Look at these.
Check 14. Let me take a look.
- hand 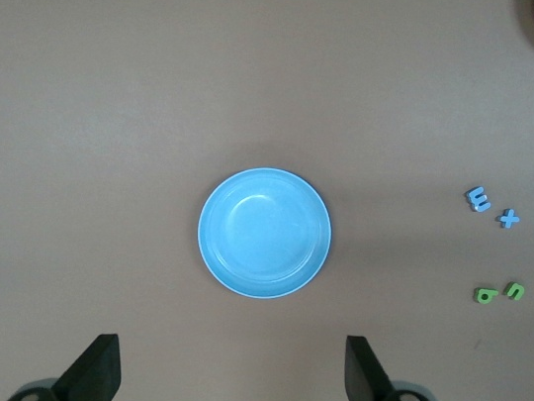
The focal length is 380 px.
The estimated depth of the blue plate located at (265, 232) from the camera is 23.4 inches.
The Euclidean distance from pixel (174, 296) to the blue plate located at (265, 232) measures 7.1 inches.
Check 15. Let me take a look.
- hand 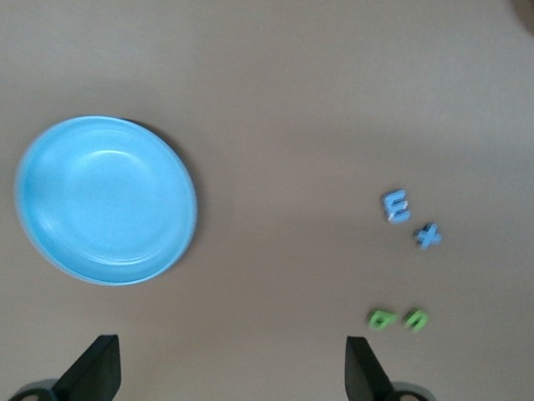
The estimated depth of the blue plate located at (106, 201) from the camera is 17.5 inches.
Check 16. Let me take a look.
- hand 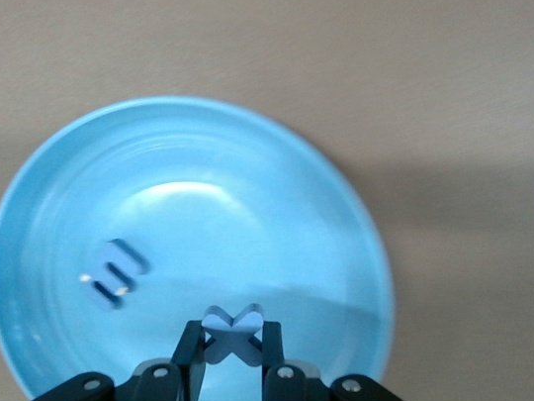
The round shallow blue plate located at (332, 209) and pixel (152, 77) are 4.4 inches apart.
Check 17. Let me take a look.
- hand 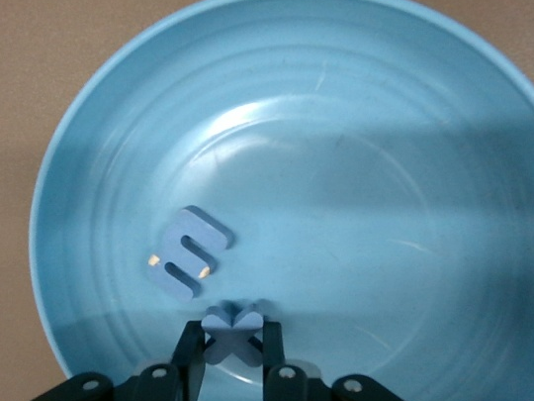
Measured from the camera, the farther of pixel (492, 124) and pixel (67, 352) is pixel (67, 352).
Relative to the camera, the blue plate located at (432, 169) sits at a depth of 5.7 inches.
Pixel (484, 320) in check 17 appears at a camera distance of 5.9 inches.
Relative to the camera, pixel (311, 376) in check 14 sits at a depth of 24.8 inches.
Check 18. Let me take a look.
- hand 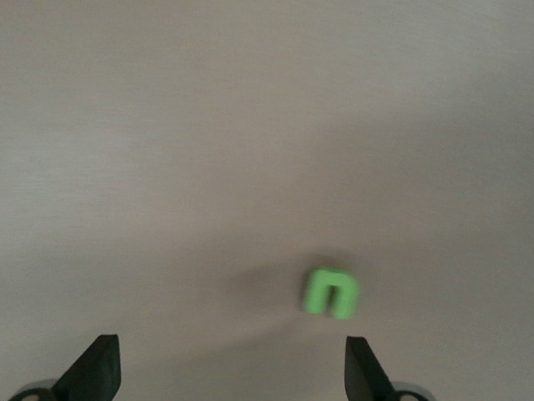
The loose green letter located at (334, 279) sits 7.6 inches from the camera.
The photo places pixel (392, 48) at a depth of 7.3 inches.
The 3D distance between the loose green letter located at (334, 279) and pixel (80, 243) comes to 5.3 inches.
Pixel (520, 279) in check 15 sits 19.9 inches from the camera.
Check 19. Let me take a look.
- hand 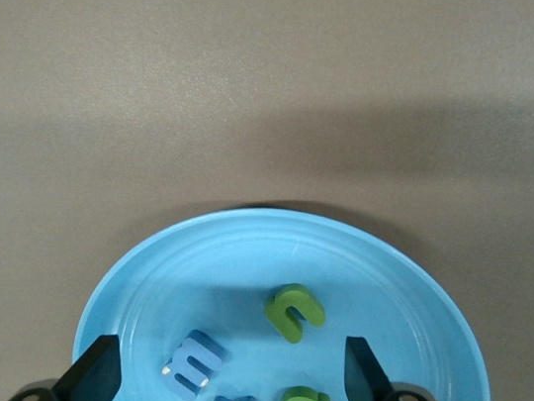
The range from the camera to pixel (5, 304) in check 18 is 8.2 inches.
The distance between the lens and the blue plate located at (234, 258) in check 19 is 7.4 inches.
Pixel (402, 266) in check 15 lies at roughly 19.4 inches from the camera.
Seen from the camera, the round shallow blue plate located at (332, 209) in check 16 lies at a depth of 7.0 inches.
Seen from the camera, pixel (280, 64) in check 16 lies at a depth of 7.3 inches.
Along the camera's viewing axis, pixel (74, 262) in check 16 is 8.0 inches out.
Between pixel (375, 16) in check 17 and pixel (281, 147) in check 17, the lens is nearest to pixel (375, 16) in check 17.
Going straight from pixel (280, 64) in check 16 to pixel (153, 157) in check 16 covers 3.0 inches.
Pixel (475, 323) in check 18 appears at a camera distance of 7.9 inches.
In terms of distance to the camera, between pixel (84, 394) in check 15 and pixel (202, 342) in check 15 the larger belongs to pixel (202, 342) in check 15.
